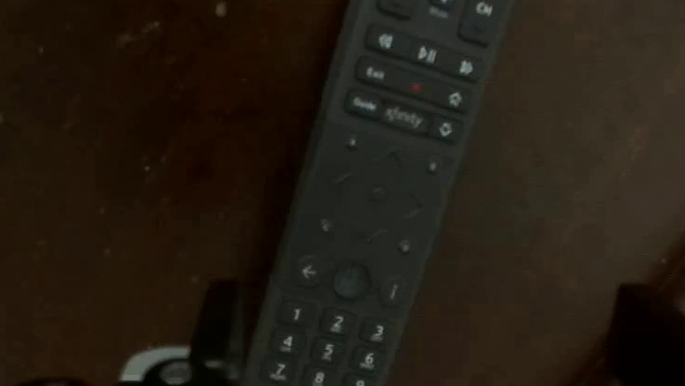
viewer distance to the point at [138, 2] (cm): 18.9
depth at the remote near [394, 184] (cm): 19.9
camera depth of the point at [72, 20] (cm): 18.7
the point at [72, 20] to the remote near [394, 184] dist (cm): 10.1
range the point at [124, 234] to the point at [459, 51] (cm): 11.3
